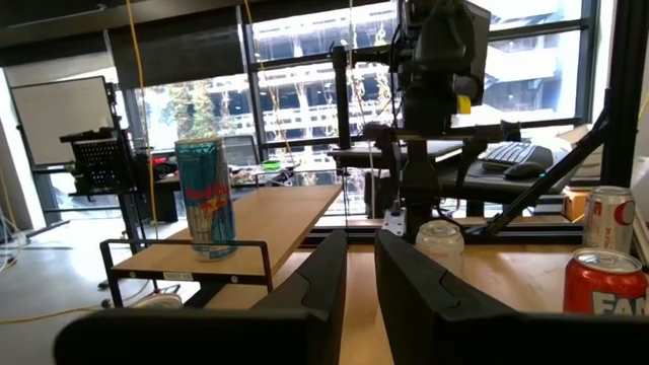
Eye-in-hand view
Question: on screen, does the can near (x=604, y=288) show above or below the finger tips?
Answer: The can near (x=604, y=288) appears below the finger tips in the image.

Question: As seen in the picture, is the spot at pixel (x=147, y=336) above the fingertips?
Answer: No.

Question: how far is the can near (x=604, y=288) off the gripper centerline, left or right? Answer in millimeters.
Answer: About 260 millimeters to the right, I think.

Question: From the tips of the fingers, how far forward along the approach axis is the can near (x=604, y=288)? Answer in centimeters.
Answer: About 16.9 centimeters.

